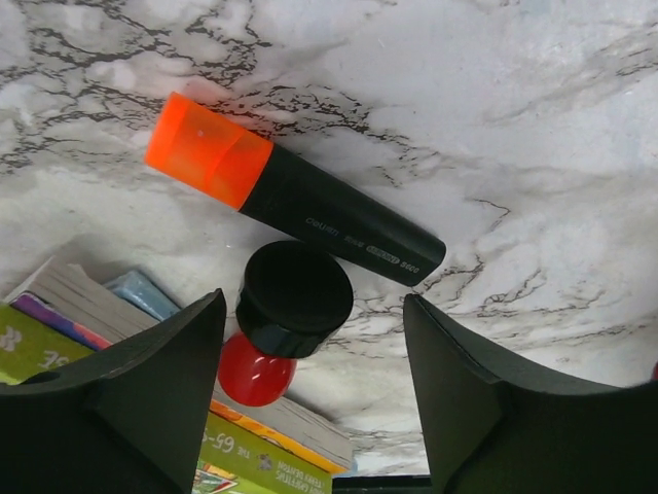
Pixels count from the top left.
distance from camera to the orange cap seen at (211, 151)? A rough figure will do. Say it as you would aloud.
One hundred eighteen millimetres
Who's closer to the camera, point (503, 166) or point (565, 278)?
Point (503, 166)
Quick one: depth of the black cap seen at (293, 300)? A rough figure will do. Say it as you would aloud.
One hundred thirty-seven millimetres
is point (138, 357) nearer to camera compared to point (316, 358)
Write 1 for yes and 0 for no.
1
